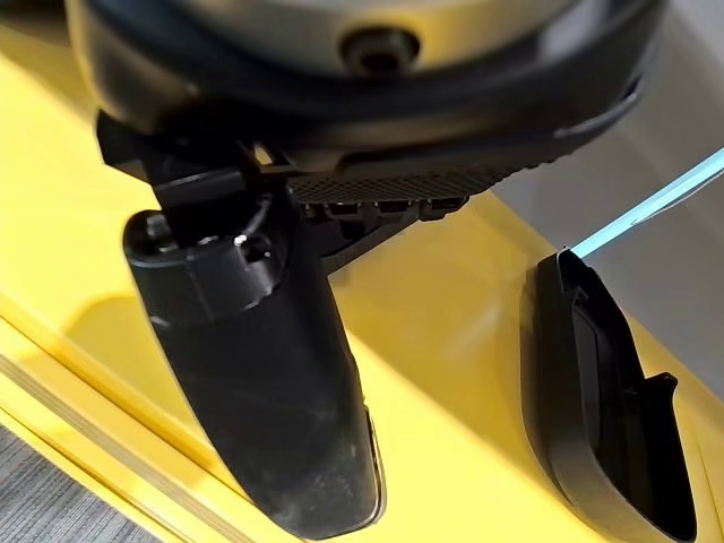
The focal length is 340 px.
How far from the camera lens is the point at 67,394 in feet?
0.42

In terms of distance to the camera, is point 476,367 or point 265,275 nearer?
point 265,275

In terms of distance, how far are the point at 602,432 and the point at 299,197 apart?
0.37 metres

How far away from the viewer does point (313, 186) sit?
0.07 metres

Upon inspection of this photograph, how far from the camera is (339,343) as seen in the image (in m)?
0.07

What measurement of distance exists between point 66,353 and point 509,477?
247 millimetres

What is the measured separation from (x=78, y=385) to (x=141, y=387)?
2.1 centimetres

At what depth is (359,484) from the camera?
76mm

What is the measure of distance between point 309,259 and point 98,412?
4.99 inches

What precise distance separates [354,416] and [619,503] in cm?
24.3

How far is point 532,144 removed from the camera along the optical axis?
5.2cm

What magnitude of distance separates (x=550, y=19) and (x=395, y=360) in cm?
19.9

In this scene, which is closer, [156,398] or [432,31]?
[432,31]

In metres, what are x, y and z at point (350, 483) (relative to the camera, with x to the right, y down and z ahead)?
(-0.003, 0.044, 0.075)

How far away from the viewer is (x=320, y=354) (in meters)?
0.06

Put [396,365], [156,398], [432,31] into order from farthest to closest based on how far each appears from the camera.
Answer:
[396,365] → [156,398] → [432,31]

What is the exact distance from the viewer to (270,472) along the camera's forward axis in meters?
0.07

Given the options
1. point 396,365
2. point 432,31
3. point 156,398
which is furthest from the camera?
point 396,365

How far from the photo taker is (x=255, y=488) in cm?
7.1

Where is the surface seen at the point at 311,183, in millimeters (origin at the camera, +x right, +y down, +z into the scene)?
(-10, -19, 65)

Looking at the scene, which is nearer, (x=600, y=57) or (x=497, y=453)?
(x=600, y=57)

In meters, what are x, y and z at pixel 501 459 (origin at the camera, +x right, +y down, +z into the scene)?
(0.090, 0.115, 0.224)

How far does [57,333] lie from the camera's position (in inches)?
5.37
